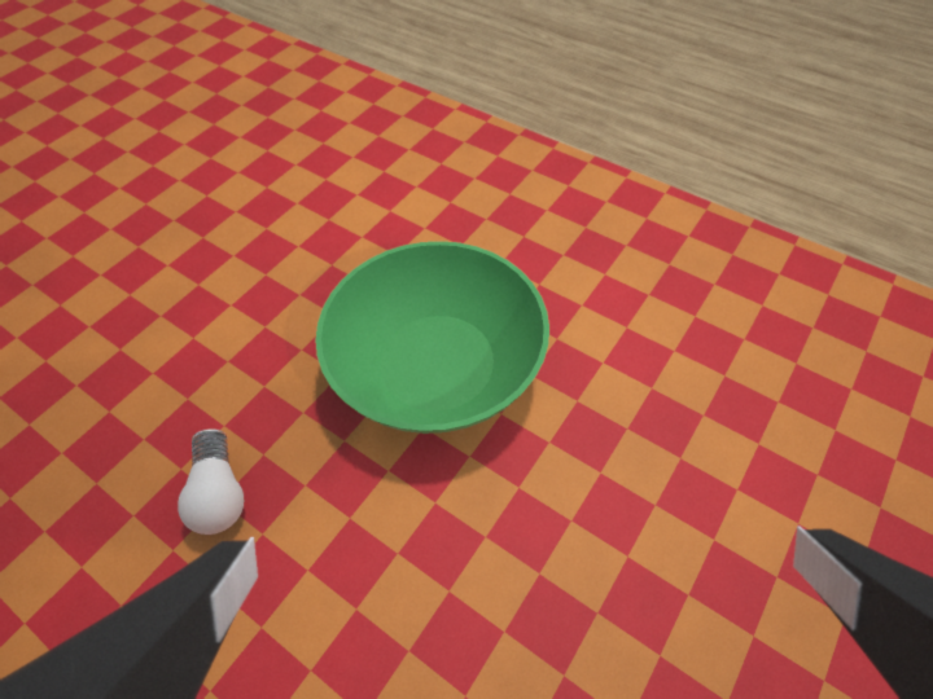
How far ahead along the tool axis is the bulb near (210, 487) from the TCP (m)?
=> About 0.142 meters.
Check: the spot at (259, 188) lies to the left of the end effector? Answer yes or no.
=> Yes
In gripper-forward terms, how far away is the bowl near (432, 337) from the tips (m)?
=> That'd be 0.229 meters.
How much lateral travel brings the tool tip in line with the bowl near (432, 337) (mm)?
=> It's 32 millimeters left.
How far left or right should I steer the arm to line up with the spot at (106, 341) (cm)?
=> That's 22.5 centimeters left.
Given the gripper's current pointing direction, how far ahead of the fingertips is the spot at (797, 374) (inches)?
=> 8.3 inches in the pointing direction.
